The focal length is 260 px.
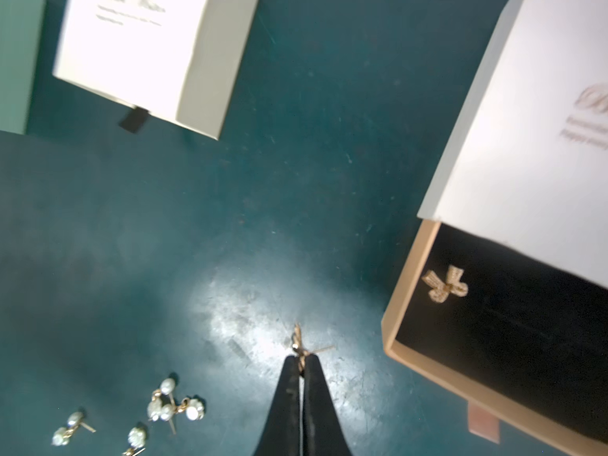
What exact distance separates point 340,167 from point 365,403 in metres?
0.119

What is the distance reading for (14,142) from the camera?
19.6cm

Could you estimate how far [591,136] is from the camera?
0.296ft

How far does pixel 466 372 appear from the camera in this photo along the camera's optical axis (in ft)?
0.380

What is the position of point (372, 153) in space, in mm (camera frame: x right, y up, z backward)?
(35, 36, -140)

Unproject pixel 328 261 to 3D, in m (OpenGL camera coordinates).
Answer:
(0.013, -0.017, -0.148)

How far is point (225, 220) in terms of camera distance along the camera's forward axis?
160mm

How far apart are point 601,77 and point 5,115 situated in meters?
0.319

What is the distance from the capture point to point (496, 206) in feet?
0.315

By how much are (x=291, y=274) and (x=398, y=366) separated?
72 millimetres

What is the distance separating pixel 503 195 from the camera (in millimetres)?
95

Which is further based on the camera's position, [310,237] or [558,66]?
[310,237]

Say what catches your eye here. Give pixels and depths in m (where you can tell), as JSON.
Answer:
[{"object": "white-sleeved cardboard jewelry box", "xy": [525, 175], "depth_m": 0.094}, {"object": "dark green worktop", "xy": [114, 215], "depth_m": 0.178}, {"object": "thin post", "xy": [322, 351]}]

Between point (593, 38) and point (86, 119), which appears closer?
point (593, 38)

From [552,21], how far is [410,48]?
0.186 ft

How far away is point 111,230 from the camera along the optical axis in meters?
0.179

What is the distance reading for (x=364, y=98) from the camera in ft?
0.459

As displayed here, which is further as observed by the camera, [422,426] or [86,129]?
[86,129]
